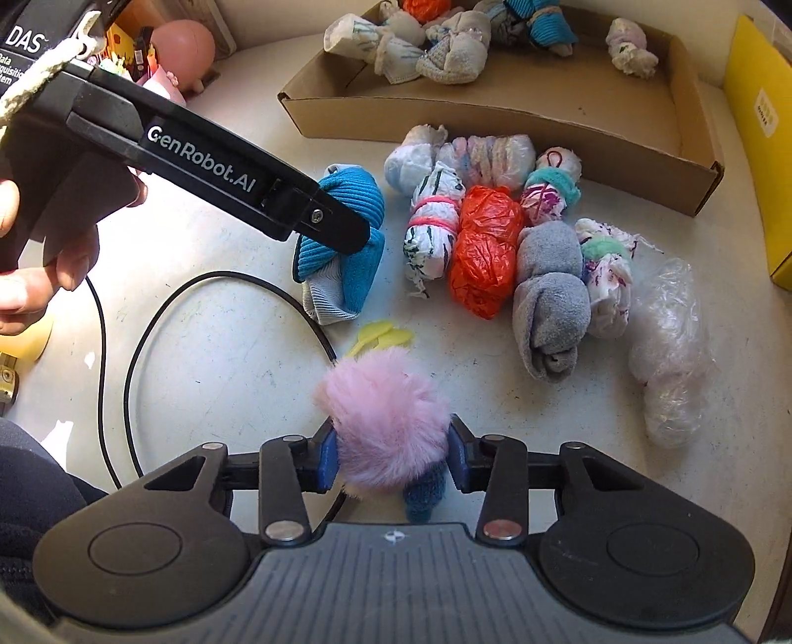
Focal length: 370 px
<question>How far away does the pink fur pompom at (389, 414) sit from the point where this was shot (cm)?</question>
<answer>About 12.3 cm.</answer>
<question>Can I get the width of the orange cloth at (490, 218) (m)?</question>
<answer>About 0.028 m.</answer>
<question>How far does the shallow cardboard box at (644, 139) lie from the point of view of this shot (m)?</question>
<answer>About 0.186 m.</answer>
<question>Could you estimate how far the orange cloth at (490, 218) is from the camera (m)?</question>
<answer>About 0.159 m.</answer>
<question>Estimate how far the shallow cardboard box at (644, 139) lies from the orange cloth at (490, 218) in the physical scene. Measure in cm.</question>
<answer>About 16.0 cm.</answer>
